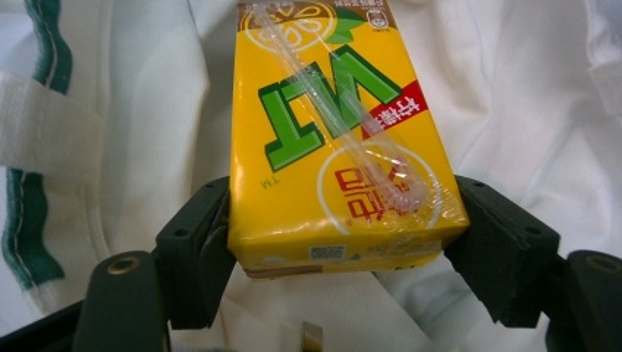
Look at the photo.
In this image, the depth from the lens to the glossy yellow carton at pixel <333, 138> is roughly 0.081 meters.
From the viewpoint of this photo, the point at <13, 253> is 0.083 meters away.
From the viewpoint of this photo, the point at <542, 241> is 0.062 meters away.
